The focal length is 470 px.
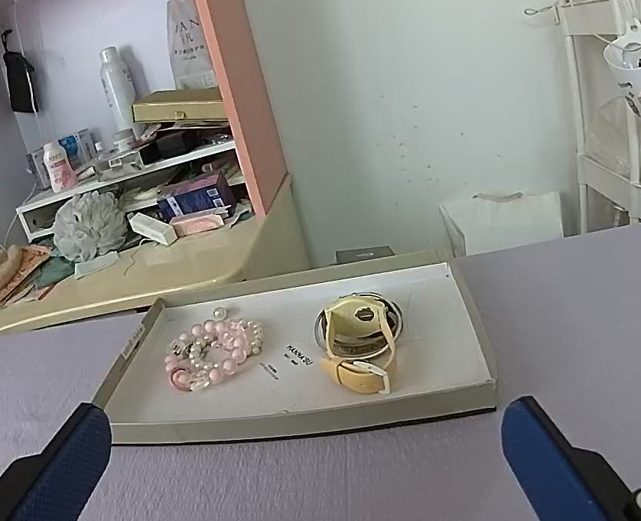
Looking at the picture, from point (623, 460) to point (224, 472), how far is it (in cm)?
24.6

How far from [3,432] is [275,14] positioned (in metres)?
0.807

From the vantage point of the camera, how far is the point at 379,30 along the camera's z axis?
810 mm

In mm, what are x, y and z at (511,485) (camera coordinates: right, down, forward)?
(106, 123, 223)

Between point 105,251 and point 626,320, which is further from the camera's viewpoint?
point 105,251

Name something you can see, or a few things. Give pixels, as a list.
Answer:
- dark ring (359,343)

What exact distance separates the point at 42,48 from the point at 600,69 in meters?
1.132

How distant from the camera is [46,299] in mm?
649

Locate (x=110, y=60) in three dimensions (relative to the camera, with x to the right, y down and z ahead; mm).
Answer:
(-409, -396, 800)

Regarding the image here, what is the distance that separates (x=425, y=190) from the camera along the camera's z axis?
94.7cm

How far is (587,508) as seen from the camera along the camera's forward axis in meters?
0.065

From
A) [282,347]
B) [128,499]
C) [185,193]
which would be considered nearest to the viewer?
[128,499]

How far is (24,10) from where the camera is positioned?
78.7 cm

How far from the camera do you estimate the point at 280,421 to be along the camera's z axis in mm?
285

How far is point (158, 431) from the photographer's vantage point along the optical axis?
0.301 metres

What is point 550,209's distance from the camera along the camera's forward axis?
869mm

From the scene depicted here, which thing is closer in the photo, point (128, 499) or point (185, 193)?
point (128, 499)

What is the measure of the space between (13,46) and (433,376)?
1091mm
